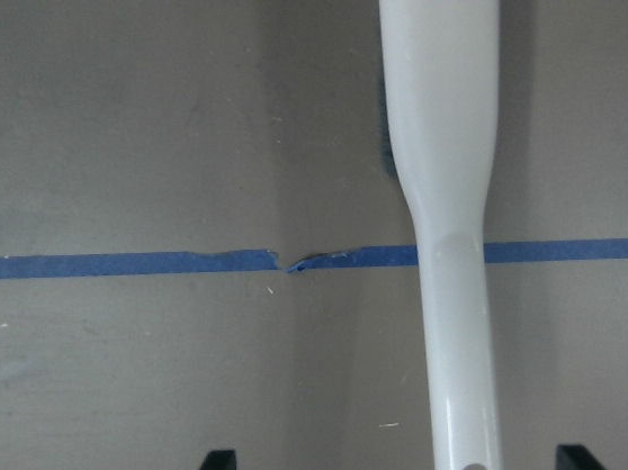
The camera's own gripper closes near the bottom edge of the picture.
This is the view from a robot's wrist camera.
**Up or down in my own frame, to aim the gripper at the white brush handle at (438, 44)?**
up

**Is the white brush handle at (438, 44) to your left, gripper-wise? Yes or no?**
no

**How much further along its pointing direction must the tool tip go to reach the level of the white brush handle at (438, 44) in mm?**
roughly 21 mm

